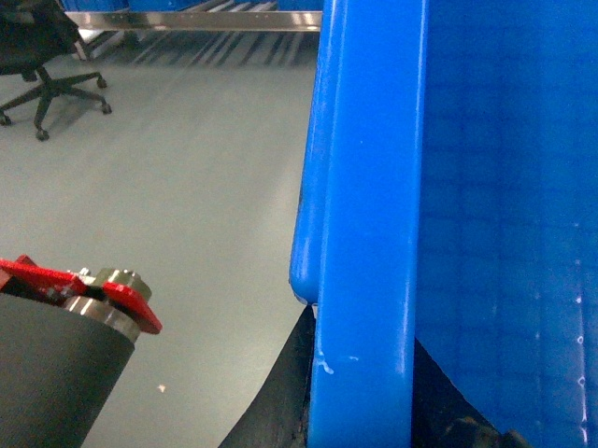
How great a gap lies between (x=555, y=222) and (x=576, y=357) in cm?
7.2

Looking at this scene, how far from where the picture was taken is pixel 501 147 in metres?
0.221

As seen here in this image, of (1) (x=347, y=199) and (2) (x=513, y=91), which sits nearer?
(1) (x=347, y=199)

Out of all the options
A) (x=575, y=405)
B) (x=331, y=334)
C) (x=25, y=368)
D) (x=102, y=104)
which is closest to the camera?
(x=331, y=334)

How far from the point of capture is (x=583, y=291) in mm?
203

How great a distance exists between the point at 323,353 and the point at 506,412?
0.178 metres

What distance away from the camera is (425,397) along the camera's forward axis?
6.8 centimetres

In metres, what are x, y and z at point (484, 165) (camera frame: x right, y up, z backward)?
(0.103, 0.039, -0.221)

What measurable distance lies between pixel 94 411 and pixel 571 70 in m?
0.458

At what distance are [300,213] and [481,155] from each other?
0.586 feet

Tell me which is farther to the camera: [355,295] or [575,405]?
[575,405]

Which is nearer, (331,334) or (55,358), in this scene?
(331,334)

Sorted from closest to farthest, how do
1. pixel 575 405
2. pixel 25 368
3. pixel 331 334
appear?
pixel 331 334, pixel 575 405, pixel 25 368

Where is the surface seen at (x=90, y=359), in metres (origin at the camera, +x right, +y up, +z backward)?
(-0.208, -0.123, -0.355)

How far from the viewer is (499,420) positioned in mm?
188

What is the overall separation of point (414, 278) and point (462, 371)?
0.161 meters

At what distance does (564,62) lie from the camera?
0.223m

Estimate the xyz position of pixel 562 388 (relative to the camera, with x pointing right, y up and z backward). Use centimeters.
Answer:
(12.9, -8.1, -19.0)

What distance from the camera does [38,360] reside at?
13.10 inches

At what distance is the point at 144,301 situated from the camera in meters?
0.381

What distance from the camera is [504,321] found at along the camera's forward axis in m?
0.199

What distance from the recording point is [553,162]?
21.4 cm

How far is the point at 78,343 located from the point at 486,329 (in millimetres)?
356
